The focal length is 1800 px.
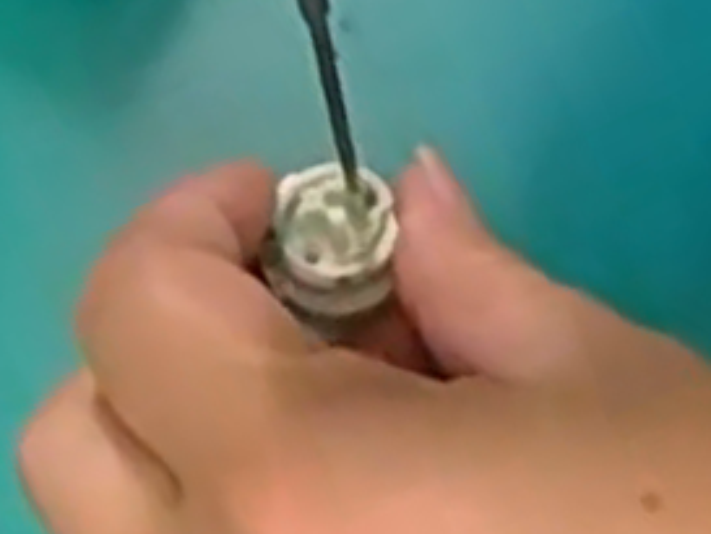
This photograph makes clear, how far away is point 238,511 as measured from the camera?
197mm

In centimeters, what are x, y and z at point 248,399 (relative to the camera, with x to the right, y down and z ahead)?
(-1.2, 1.5, 19.9)

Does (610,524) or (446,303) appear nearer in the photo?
(610,524)

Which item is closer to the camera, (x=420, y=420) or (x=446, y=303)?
(x=420, y=420)

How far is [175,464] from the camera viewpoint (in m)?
0.21

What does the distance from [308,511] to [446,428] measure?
1.8cm

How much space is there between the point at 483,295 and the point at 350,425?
1.91 inches

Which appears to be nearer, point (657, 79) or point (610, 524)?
point (610, 524)

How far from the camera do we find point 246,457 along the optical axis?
0.647 feet

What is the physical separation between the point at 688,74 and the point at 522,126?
0.03 m

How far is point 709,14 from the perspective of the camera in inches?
12.44

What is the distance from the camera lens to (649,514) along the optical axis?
191 mm

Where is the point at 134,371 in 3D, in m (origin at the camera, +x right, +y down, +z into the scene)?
(-0.026, 0.012, 0.215)

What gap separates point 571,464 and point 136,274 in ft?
0.20

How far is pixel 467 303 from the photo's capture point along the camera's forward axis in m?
0.24

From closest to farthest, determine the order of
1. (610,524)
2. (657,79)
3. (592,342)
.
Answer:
1. (610,524)
2. (592,342)
3. (657,79)

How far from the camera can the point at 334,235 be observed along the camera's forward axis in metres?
0.26

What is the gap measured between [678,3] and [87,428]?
0.469ft

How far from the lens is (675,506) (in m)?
0.19

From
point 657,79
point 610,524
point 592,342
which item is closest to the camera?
point 610,524

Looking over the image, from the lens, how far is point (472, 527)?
188mm

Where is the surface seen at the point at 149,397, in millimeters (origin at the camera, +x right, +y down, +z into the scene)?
(-24, 15, 212)
